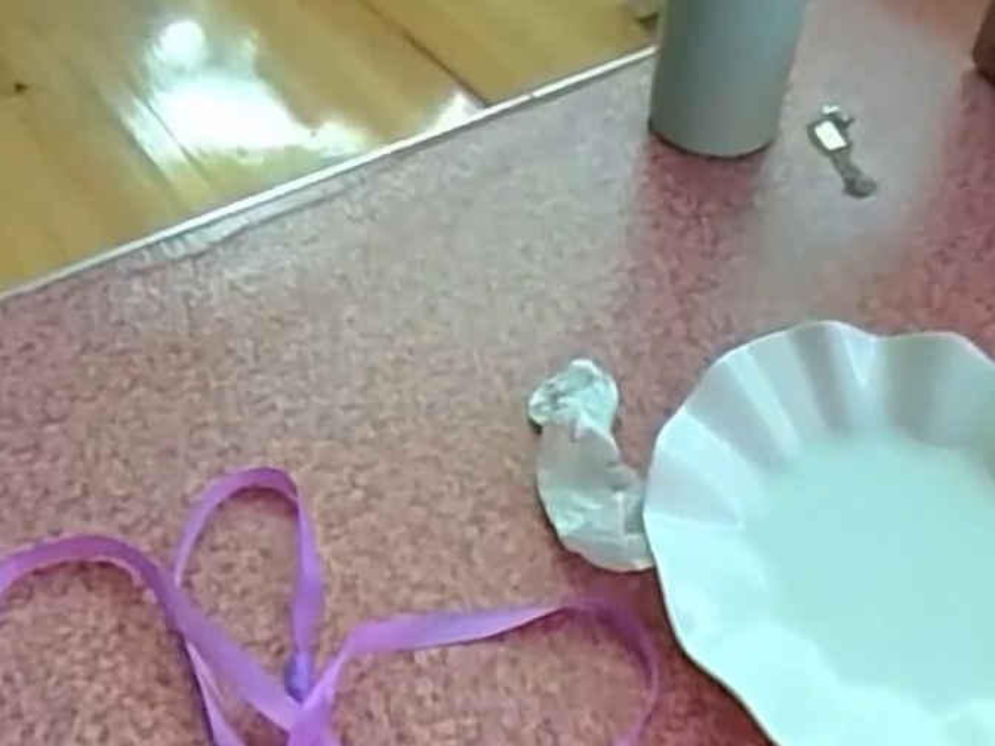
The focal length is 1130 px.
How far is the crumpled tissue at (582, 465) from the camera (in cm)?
41.8
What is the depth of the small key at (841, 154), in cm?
56.8
